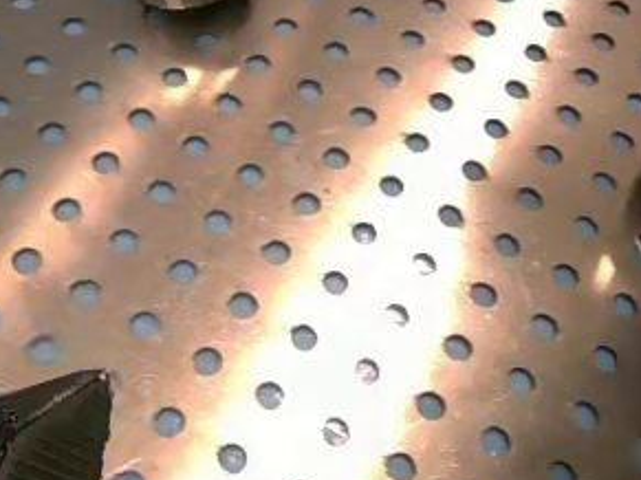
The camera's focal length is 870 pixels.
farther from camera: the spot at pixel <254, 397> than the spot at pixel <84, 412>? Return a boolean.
true

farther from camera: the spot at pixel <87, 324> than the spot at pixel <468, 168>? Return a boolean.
false

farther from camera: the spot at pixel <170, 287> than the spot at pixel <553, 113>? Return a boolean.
false

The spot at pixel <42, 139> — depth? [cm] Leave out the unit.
24.7

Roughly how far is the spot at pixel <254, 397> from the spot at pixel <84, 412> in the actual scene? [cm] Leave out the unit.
12.0

